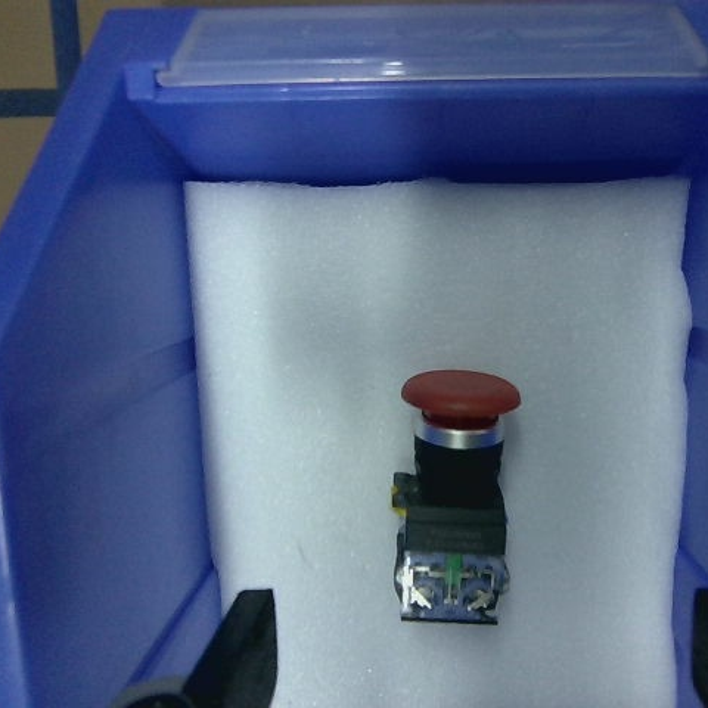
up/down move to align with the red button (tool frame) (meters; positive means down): -0.040
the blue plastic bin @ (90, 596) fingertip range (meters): 0.100
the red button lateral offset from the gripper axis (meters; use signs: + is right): -0.007
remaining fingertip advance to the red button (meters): 0.050
